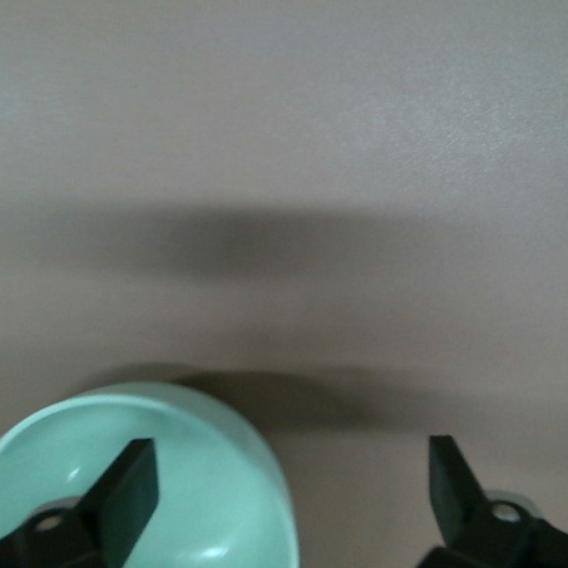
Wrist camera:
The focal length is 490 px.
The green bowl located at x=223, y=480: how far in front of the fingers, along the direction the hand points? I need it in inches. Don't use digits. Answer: Two inches
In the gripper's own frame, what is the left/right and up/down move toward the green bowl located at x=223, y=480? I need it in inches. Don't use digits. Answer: One inch left, two inches down
